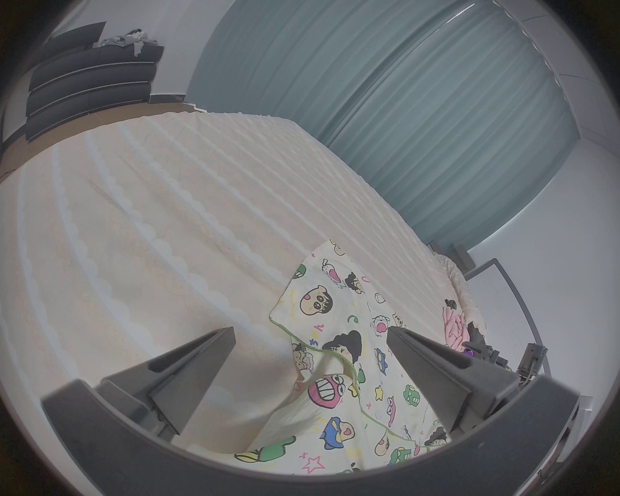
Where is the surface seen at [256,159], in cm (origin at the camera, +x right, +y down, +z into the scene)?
(-13.1, -22.0, 37.7)

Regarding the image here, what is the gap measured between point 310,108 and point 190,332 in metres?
1.468

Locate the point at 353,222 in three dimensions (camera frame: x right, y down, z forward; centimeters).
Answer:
(13.1, -7.6, 48.5)

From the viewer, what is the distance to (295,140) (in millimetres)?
672

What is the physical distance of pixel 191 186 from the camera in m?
0.215

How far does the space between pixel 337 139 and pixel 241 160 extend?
3.582 feet

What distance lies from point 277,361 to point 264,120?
0.868 meters

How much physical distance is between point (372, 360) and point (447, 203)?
154.8cm

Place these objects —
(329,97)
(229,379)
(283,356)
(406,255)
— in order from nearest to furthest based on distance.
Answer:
(229,379) < (283,356) < (406,255) < (329,97)

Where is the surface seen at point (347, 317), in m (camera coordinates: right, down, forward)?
(0.050, 0.093, 0.210)

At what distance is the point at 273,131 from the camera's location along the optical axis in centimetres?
59.0

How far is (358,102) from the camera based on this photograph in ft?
3.102

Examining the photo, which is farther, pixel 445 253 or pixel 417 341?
pixel 445 253

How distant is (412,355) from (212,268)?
196mm

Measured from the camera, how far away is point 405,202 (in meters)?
1.278

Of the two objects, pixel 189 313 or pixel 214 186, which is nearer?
pixel 189 313

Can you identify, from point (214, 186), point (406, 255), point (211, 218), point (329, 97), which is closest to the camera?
point (211, 218)

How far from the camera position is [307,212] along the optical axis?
36.0 centimetres

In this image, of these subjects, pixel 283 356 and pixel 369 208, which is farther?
pixel 369 208

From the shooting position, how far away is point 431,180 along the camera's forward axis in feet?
3.634

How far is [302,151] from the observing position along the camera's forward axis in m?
0.624

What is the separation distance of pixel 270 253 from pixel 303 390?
7.01 inches

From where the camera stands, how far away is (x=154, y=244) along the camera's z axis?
0.144 m
